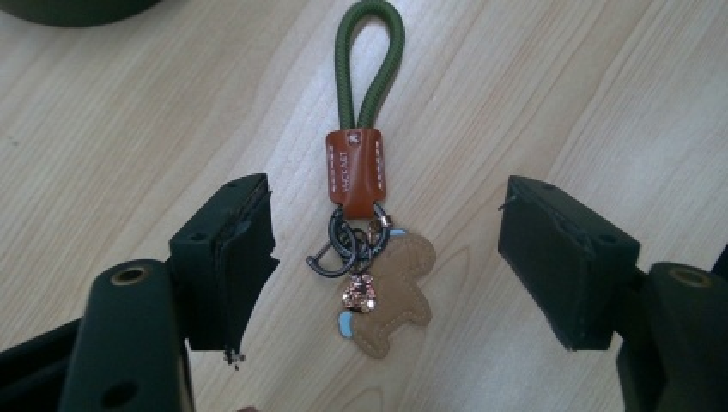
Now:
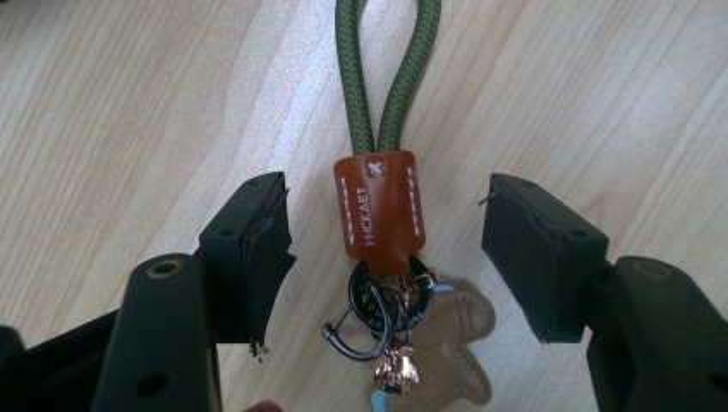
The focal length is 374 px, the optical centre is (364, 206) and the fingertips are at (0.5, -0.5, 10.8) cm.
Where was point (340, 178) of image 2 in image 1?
[329, 146]
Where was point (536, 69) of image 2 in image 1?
[468, 86]
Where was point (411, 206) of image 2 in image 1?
[377, 168]
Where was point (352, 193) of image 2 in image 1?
[337, 156]
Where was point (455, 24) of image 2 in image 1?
[415, 55]
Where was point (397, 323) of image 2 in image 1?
[361, 253]
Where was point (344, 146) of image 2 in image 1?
[334, 128]
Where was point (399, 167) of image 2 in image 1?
[370, 140]
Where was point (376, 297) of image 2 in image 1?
[349, 235]
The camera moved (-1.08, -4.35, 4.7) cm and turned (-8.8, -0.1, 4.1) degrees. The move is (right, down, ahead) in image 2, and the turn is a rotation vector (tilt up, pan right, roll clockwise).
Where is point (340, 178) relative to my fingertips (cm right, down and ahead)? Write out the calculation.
Same point in image 1: (329, 146)
Lens distortion: small
Corrected for the turn = (329, 146) rotated by (8.8, 0.1, -4.1) degrees = (322, 88)
Disparity in y = 88 - 178 = -90 px
Pixels from centre = 88 - 206 = -118 px
Depth = (focal length * move down - pixels from centre * move ahead) / disparity = (374 * (-4.35) - (-118) * 4.7) / (-90) = (-1626.9 - (-554.6)) / (-90) = -1072.3 / (-90) = 11.9 cm
Right of the camera = (x - centre x) * depth / focal length = (340 - 364) * 11.9 / 374 = -0.8 cm
Down from the camera = (y - centre y) * depth / focal length = (178 - 206) * 11.9 / 374 = -0.9 cm
From the fingertips = (right, down, depth) - fingertips = (-0.8, -0.9, 11.9) - (0.5, -0.5, 10.8) = (-1.3, -0.4, 1.1) cm
Between the fingers? maybe
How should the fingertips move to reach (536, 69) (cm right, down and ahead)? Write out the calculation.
Same point in image 1: (468, 86)
Lens distortion: small
Corrected for the turn = (468, 86) rotated by (8.8, 0.1, -4.1) degrees = (464, 11)
Disparity in x = 464 - 536 = -72 px
Pixels from centre = 464 - 364 = 100 px
Depth = (focal length * move right - pixels from centre * move ahead) / disparity = (374 * (-1.08) - 100 * 4.7) / (-72) = (-403.92 - 470) / (-72) = -873.92 / (-72) = 12.1 cm
Right of the camera = (x - centre x) * depth / focal length = (536 - 364) * 12.1 / 374 = 5.6 cm
Down from the camera = (y - centre y) * depth / focal length = (69 - 206) * 12.1 / 374 = -4.4 cm
From the fingertips = (right, down, depth) - fingertips = (5.6, -4.4, 12.1) - (0.5, -0.5, 10.8) = (5.1, -3.9, 1.3) cm
Between the fingers? no
